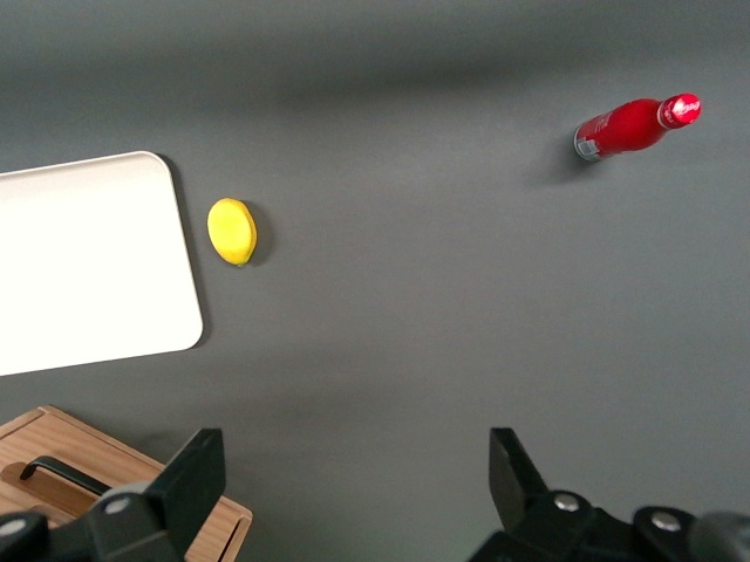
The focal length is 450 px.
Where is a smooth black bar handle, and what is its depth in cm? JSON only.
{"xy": [50, 463], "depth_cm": 53.3}
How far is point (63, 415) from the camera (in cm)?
64.7
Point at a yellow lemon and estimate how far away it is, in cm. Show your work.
Location: (232, 233)
Edge pixels: (232, 199), (232, 264)
Apparent size = 264 - 199 = 65 px
Physical size ≈ 8.2 cm
Distance = focal length × physical size / apparent size = 450 × 8.2 / 65 = 56.8 cm
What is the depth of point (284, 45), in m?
0.569
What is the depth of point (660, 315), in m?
0.624
